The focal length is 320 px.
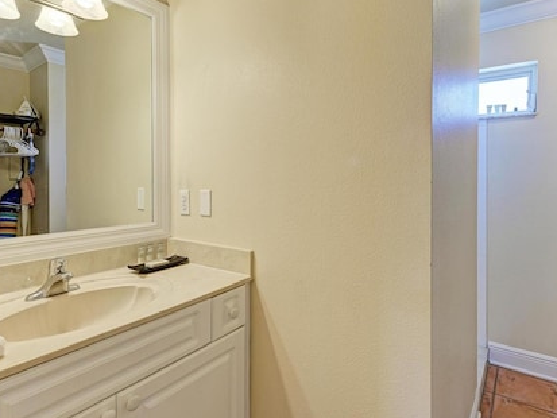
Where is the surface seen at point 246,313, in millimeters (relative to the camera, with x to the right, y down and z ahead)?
(-117, 410, 1364)

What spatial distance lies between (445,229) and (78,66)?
5.40 ft

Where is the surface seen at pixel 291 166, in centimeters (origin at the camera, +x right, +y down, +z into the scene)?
(6, -16, 118)

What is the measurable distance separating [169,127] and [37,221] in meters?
0.65

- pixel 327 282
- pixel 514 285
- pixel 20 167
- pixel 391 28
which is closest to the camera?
pixel 391 28

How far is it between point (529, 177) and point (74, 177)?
8.23 feet

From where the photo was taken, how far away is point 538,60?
5.89 ft

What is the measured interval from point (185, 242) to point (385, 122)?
1086 millimetres

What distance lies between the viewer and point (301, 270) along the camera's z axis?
1200 mm

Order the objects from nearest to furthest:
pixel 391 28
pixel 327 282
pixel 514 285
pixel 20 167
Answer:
pixel 391 28 < pixel 327 282 < pixel 20 167 < pixel 514 285

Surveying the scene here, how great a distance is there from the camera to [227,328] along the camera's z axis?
129 centimetres

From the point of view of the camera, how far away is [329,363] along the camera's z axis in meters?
1.16

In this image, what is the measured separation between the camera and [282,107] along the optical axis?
1.18 meters

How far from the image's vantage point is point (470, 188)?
144cm

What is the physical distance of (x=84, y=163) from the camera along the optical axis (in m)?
1.54

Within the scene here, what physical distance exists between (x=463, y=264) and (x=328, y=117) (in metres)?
0.88

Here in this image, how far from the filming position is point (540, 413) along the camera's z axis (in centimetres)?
171

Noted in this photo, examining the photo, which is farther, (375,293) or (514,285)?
(514,285)

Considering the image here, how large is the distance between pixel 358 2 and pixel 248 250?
0.99 m

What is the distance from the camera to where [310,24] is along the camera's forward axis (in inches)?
42.3

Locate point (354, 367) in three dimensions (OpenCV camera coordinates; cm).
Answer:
(26, 51, 110)

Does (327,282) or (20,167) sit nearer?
(327,282)

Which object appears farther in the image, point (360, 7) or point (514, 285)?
point (514, 285)
